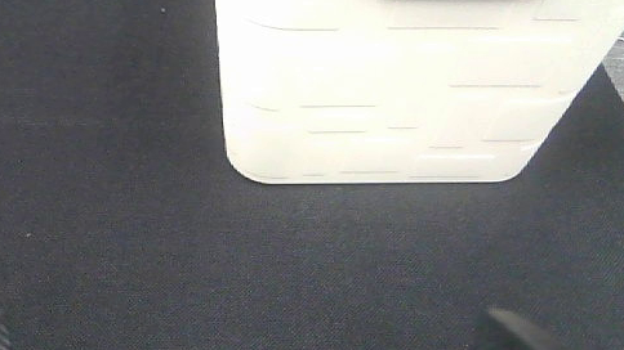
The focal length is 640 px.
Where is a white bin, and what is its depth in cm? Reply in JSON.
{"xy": [384, 68], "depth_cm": 36.1}
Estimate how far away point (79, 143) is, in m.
0.468
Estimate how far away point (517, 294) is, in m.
0.408
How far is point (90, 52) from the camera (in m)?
0.528
